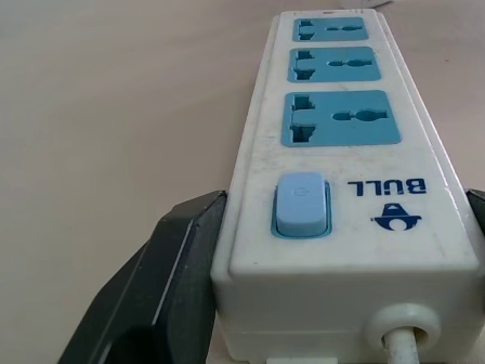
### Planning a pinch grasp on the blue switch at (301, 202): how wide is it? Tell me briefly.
For the blue switch at (301, 202), the width is 1.2cm.

